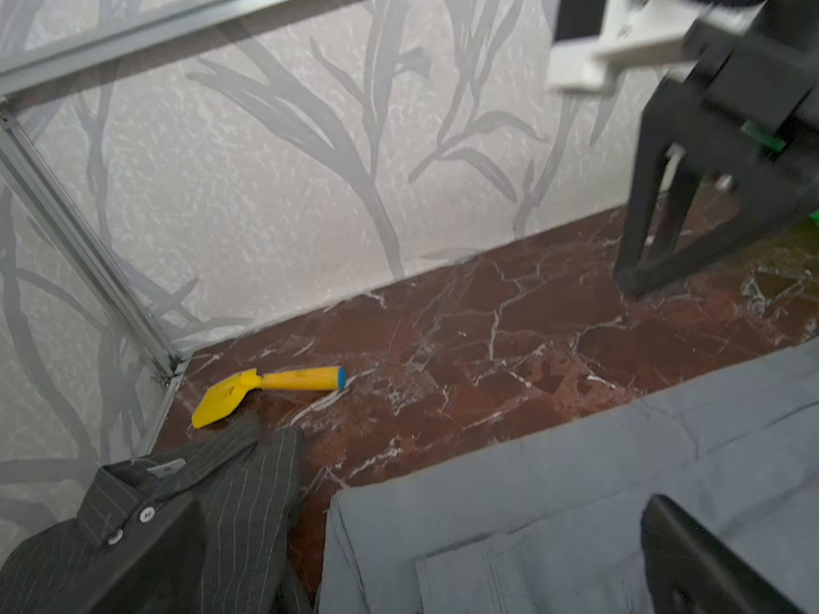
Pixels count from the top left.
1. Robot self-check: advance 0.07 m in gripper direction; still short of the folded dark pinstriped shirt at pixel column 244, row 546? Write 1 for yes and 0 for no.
1
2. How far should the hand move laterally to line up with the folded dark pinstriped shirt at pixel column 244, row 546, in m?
0.128 m left
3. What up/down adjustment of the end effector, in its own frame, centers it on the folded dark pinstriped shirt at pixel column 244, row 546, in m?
0.223 m down
